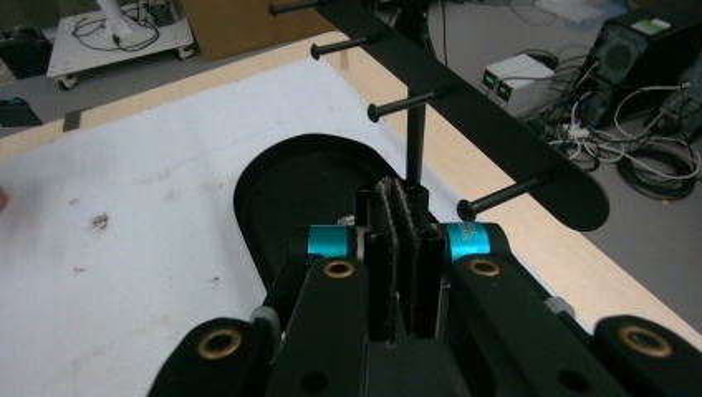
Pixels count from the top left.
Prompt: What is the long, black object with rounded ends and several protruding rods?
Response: A peg rack.

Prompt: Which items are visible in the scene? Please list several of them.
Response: A robotic gripper, a peg rack, a black tray, a work surface and cables.

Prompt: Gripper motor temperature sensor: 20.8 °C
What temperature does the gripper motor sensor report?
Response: 20.8 °C.

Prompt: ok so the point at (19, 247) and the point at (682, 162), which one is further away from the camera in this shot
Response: The point at (682, 162).

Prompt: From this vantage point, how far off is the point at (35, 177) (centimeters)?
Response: Approximately 42.3 cm.

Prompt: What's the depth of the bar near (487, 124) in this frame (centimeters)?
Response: Approximately 15.8 cm.

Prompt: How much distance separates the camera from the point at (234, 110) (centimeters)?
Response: Approximately 48.2 cm.

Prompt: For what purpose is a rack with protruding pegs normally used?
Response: It is normally used for hanging items such as keys, mugs or garments.

